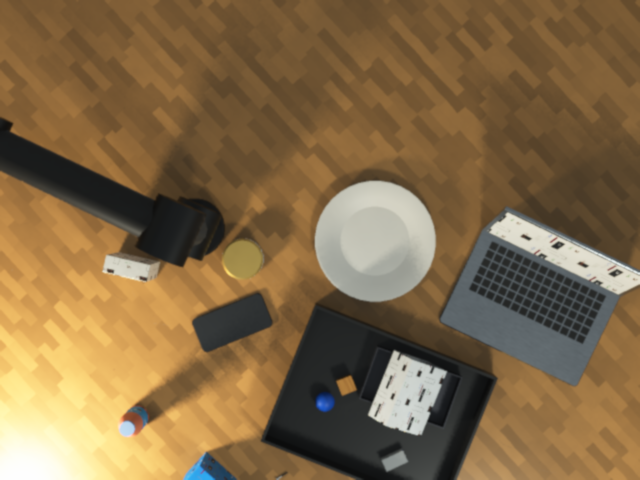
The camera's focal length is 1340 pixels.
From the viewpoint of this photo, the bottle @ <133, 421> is 2.66 m away.
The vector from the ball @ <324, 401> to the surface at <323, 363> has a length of 0.08 m.
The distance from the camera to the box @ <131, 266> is 2.63 m.
